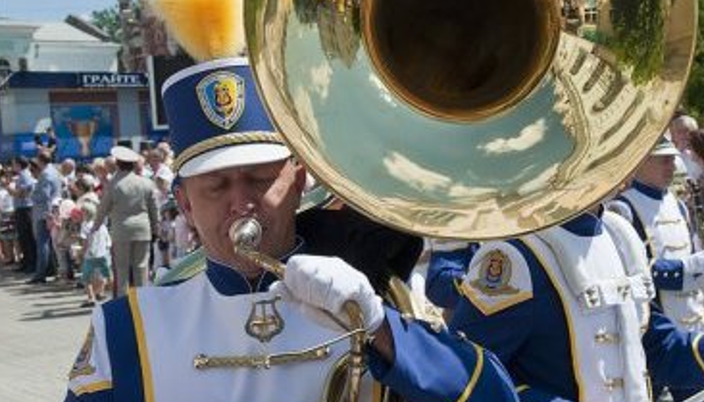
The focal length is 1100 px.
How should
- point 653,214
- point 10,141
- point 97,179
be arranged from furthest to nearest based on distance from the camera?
1. point 10,141
2. point 97,179
3. point 653,214

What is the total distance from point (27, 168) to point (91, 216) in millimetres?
2825

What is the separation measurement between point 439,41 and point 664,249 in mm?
3910

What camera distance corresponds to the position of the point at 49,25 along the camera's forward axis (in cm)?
7869

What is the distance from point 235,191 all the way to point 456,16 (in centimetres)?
60

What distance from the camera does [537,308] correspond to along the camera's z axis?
3.23 metres

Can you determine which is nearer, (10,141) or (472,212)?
(472,212)

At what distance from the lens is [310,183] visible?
2.31 m

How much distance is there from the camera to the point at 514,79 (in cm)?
230

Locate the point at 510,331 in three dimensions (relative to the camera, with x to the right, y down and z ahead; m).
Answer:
(0.47, 0.39, 3.23)

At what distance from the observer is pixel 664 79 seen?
83.9 inches

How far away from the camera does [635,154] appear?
6.86 feet

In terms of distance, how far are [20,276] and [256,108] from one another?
15.5m

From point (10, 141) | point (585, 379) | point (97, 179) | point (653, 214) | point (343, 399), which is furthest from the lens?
point (10, 141)

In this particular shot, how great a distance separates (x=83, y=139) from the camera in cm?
4324

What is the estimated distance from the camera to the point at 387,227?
6.91 ft

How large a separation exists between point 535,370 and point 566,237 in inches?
16.1

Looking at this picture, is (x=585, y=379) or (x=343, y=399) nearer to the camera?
(x=343, y=399)

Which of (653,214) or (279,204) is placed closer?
(279,204)

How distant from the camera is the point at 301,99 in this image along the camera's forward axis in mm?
2005

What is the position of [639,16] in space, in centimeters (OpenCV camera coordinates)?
(58, -37, 220)

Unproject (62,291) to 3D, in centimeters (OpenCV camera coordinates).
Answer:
(-385, 120, 1470)

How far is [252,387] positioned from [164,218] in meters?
10.1
